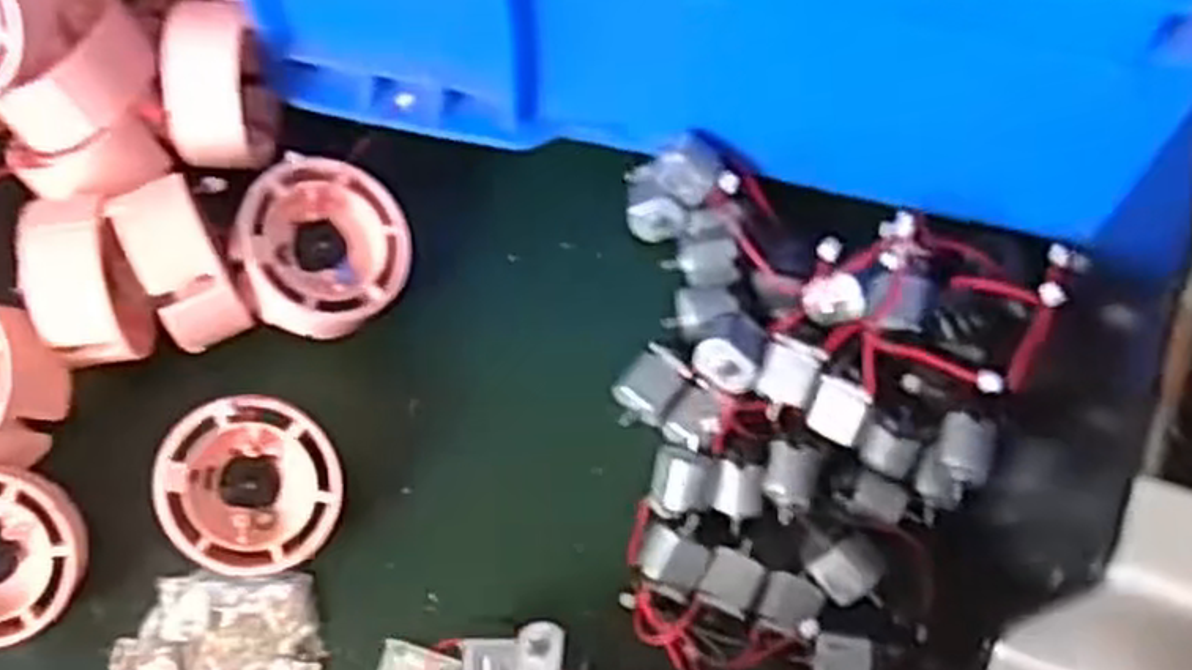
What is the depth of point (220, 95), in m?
0.375
